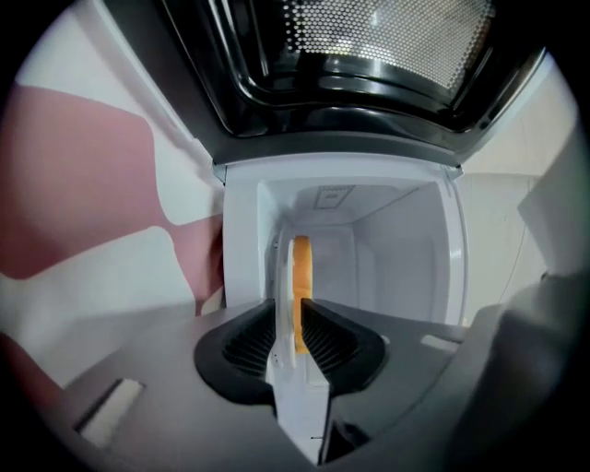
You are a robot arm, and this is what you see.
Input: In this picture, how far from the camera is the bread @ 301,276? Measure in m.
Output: Approximately 0.128 metres
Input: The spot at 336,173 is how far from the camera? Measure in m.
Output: Approximately 0.102 metres
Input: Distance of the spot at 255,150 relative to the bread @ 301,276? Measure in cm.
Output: Approximately 11.1 centimetres
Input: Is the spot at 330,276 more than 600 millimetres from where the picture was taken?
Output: No
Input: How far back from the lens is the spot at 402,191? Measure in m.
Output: Approximately 0.137 metres
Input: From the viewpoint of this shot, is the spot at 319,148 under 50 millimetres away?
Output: No
